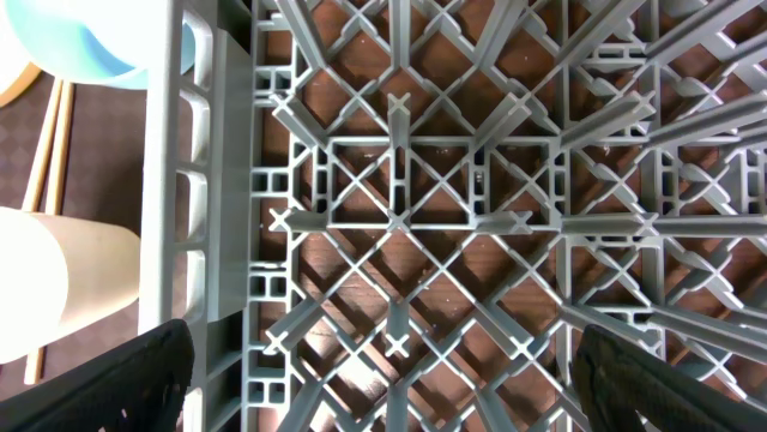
the light blue bowl at (x=65, y=48) along-axis distance ahead of gripper:
7.8 in
fingertip centering move for the light blue bowl at (x=65, y=48):
left 8.1 in and up 2.6 in
